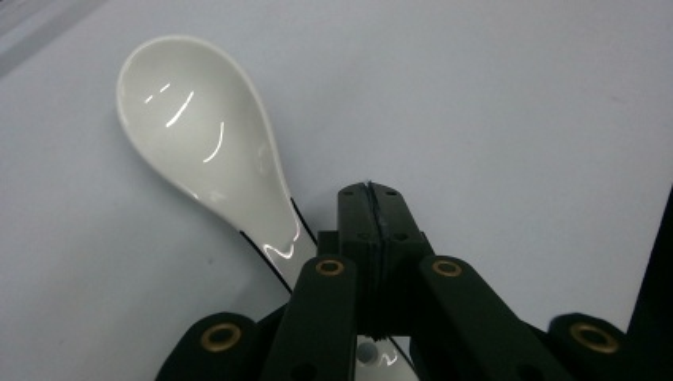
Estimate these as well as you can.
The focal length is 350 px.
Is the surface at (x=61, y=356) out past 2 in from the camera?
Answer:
yes
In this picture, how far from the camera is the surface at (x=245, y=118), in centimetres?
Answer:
9.8 cm
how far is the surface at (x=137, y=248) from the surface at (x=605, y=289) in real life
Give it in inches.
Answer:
6.3 in
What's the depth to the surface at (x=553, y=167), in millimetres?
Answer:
133 mm
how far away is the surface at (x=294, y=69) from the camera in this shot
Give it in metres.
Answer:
0.139 m
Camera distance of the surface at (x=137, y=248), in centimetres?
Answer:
11.2 cm
